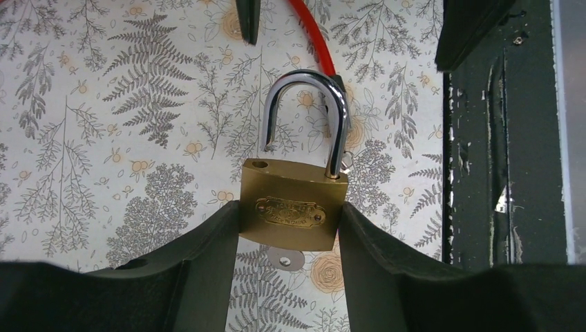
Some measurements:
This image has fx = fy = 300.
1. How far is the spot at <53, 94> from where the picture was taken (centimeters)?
32.2 cm
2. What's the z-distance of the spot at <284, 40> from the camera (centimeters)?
33.7 cm
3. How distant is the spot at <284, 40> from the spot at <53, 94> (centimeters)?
26.1 cm
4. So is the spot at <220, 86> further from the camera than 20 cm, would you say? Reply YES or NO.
YES
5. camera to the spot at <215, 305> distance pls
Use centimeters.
10.1 cm
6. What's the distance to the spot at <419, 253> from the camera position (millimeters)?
86 mm
